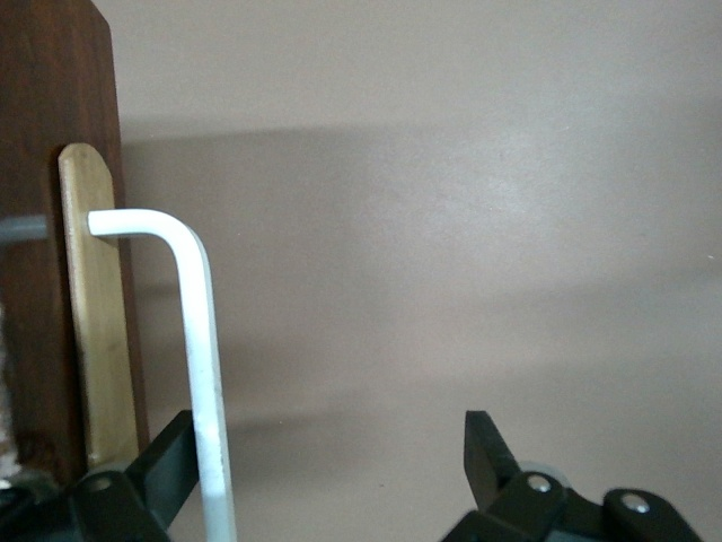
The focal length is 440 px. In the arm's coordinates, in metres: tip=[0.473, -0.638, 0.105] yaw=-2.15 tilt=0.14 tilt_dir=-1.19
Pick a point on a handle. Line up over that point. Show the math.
Handle: pixel (195, 328)
Where the gripper would land: (334, 379)
Gap right in the image ≈ -0.041 m
Gap up in the image ≈ 0.047 m
Image right, in the arm's axes = (cos(yaw), sin(yaw)) = (cos(-2.15), sin(-2.15)) = (-0.547, -0.837)
Image up, in the arm's axes = (-sin(yaw), cos(yaw)) = (0.837, -0.547)
Move = gap right × image right + gap up × image up = -0.041 × (-0.547, -0.837) + 0.047 × (0.837, -0.547) = (0.062, 0.009) m
Target = tip + move = (0.473, -0.638) + (0.062, 0.009) = (0.535, -0.629) m
Distance to move = √(0.062² + 0.009²) = 0.063 m
Lined up before the move (within 0.02 m)? 0.063 ≥ 0.02, so no
